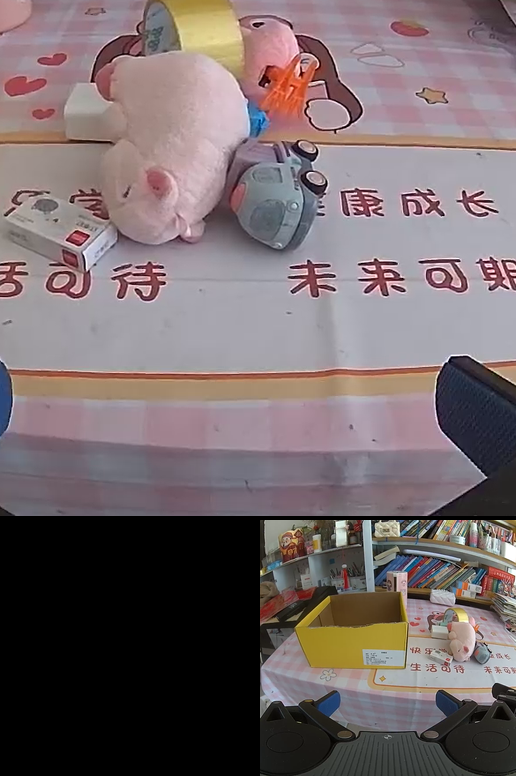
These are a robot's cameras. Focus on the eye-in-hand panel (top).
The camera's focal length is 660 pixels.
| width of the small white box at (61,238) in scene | 3.3 centimetres |
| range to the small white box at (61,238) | 33.2 centimetres |
